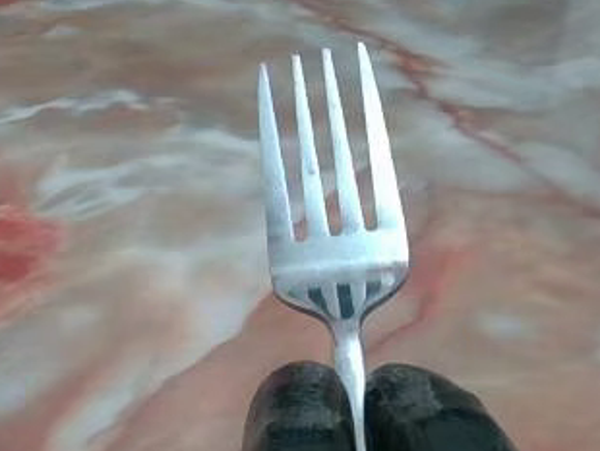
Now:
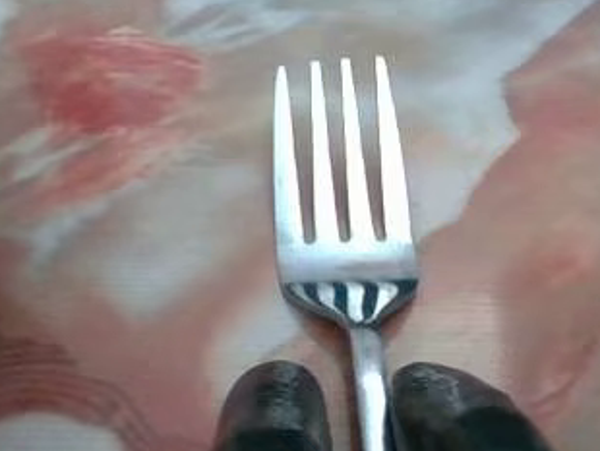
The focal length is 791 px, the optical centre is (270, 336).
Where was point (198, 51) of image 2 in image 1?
[60, 221]
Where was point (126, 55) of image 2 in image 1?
[4, 227]
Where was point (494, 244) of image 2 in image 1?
[259, 352]
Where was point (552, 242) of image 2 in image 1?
[300, 349]
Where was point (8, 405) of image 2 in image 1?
out of view
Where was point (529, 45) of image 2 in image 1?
hidden
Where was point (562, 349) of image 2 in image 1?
hidden
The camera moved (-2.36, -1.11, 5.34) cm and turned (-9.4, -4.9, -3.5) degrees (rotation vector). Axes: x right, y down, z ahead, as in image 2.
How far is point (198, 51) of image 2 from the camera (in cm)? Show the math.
Same point in image 1: (60, 221)
Lens distortion: small
Corrected for the turn = (60, 221) rotated by (9.4, 4.9, 3.5) degrees = (136, 76)
Shift in x = 136 - 198 = -62 px
Pixels from centre = 136 - 270 = -134 px
Depth = (focal length · move right - pixels from centre · move ahead) / shift = (791 · (-2.36) - (-134) · 5.34) / (-62) = (-1866.76 - (-715.56)) / (-62) = -1151.2 / (-62) = 18.6 cm
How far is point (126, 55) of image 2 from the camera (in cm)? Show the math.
Same point in image 1: (4, 227)
Lens distortion: small
Corrected for the turn = (4, 227) rotated by (9.4, 4.9, 3.5) degrees = (80, 80)
Shift in x = 80 - 126 = -46 px
Pixels from centre = 80 - 270 = -190 px
Depth = (focal length · move right - pixels from centre · move ahead) / shift = (791 · (-2.36) - (-190) · 5.34) / (-46) = (-1866.76 - (-1014.6)) / (-46) = -852.16 / (-46) = 18.5 cm
